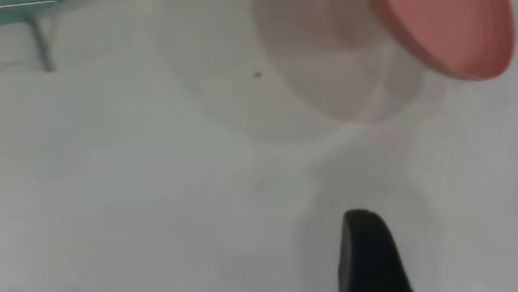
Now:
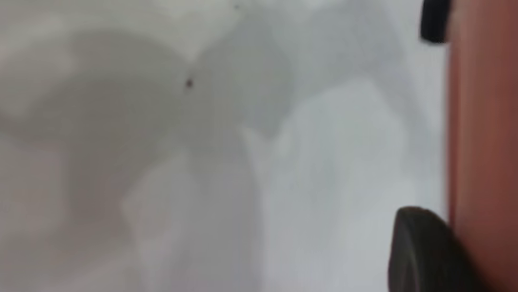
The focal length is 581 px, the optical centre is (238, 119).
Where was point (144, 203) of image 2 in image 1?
[221, 154]
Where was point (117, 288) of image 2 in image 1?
[202, 202]
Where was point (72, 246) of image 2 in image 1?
[173, 173]
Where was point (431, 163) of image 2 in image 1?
[506, 153]
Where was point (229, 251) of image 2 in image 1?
[286, 193]
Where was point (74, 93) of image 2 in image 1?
[175, 87]
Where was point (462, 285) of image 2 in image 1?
on the gripper
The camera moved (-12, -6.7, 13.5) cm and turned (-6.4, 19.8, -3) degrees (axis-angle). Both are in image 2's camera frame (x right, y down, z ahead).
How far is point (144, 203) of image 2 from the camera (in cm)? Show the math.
Match in image 1: (221, 154)
Lens distortion: small
Corrected for the turn = (221, 154) rotated by (6.4, -19.8, 3) degrees = (9, 82)
Disparity in x = 9 - 144 = -135 px
Pixels from centre = 9 - 238 = -229 px
Depth = (focal length * move right - pixels from centre * move ahead) / disparity = (581 * (-12) - (-229) * 13.5) / (-135) = (-6972 - (-3091.5)) / (-135) = -3880.5 / (-135) = 28.7 cm
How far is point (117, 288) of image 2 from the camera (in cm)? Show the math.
Match in image 1: (202, 202)
Lens distortion: small
Corrected for the turn = (202, 202) rotated by (6.4, -19.8, 3) degrees = (-14, 133)
Disparity in y = 133 - 288 = -155 px
Pixels from centre = 133 - 119 = 14 px
Depth = (focal length * move down - pixels from centre * move ahead) / disparity = (581 * (-6.7) - 14 * 13.5) / (-155) = (-3892.7 - 189) / (-155) = -4081.7 / (-155) = 26.3 cm
